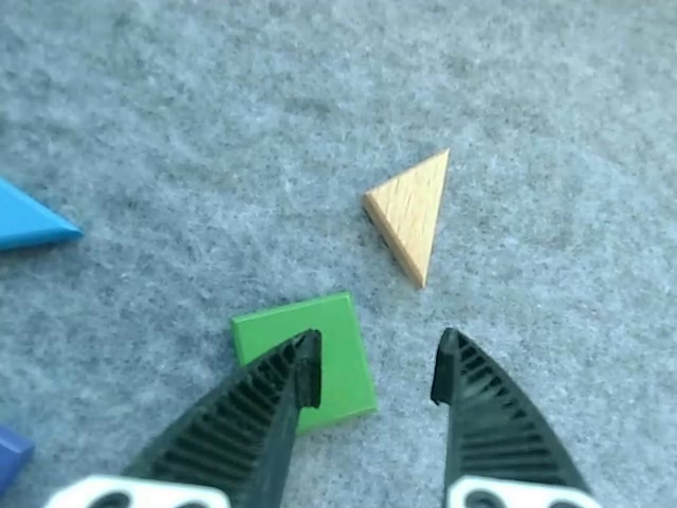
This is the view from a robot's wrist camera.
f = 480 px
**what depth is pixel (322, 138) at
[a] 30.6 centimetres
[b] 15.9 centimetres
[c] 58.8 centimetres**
[b]

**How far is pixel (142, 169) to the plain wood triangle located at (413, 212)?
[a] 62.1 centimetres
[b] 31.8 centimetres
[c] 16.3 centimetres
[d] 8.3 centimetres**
[d]

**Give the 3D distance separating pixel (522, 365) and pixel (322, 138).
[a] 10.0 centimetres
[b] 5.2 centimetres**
[a]

